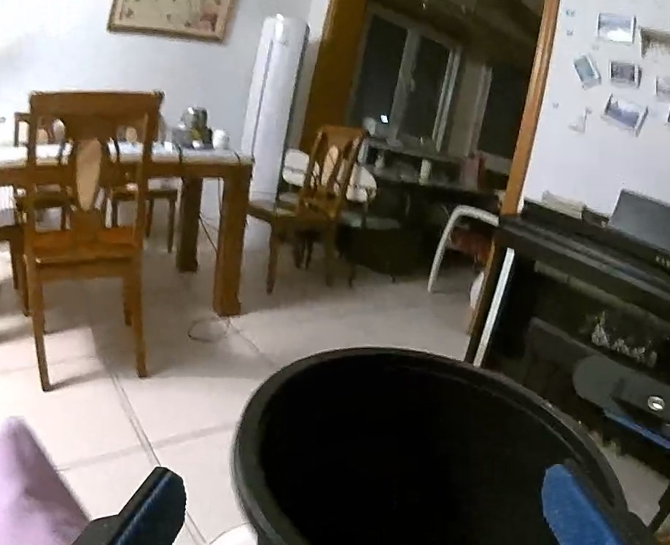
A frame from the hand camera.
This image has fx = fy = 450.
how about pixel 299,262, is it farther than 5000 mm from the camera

Nope

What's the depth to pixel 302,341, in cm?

Approx. 214.1 cm

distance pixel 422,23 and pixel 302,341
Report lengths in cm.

Approx. 399.5 cm

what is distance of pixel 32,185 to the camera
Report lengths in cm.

Approx. 116.5 cm

